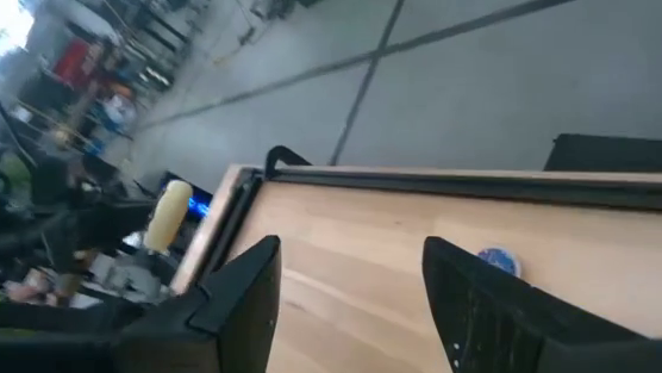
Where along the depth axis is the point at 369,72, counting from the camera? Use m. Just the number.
2.33
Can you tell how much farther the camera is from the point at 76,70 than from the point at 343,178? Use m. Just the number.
4.00
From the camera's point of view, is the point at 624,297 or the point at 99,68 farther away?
point at 99,68
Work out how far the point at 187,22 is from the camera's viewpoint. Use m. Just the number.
5.29
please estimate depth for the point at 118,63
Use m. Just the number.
4.83
